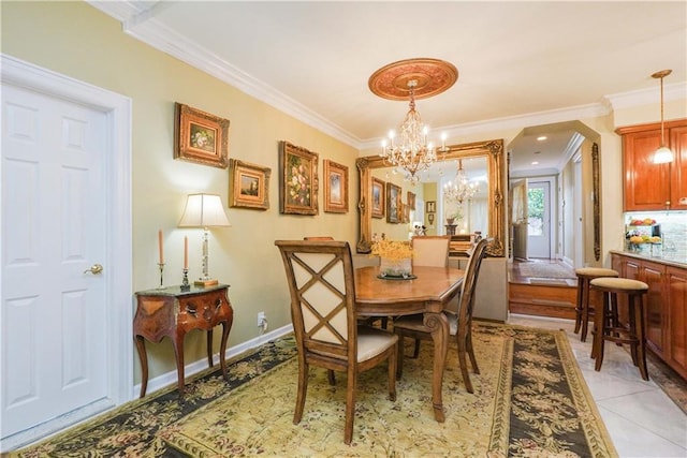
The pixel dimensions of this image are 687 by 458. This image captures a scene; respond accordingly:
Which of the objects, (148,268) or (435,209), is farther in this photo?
(435,209)

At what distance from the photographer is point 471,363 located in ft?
8.06

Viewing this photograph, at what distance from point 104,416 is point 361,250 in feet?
12.2

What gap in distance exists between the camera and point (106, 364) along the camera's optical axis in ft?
6.81

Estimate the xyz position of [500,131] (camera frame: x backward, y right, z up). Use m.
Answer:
(-4.20, 2.11, 1.31)

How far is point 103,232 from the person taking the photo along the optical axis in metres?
2.07

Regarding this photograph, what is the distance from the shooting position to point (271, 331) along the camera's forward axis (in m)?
3.28

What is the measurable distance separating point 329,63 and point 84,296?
8.33 feet

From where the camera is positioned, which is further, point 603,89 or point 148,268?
point 603,89

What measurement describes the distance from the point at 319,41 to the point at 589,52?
222 centimetres

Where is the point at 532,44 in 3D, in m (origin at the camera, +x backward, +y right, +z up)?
(-2.45, 1.48, 1.44)

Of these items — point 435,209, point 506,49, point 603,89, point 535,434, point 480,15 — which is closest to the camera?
point 535,434

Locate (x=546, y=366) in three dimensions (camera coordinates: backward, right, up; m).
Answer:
(-2.58, 1.67, -1.13)

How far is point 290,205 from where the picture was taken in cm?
359

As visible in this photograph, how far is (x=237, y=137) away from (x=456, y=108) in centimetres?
257

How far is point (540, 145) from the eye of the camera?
568 centimetres

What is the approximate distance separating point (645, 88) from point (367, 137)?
128 inches

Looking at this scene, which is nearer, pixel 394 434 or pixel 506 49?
pixel 394 434

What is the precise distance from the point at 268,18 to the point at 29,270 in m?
2.16

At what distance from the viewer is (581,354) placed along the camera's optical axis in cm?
286

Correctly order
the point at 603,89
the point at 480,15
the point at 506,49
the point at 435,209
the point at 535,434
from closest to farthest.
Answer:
the point at 535,434 < the point at 480,15 < the point at 506,49 < the point at 603,89 < the point at 435,209

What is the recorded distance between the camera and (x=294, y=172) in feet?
12.1

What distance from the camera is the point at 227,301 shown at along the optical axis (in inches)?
94.7
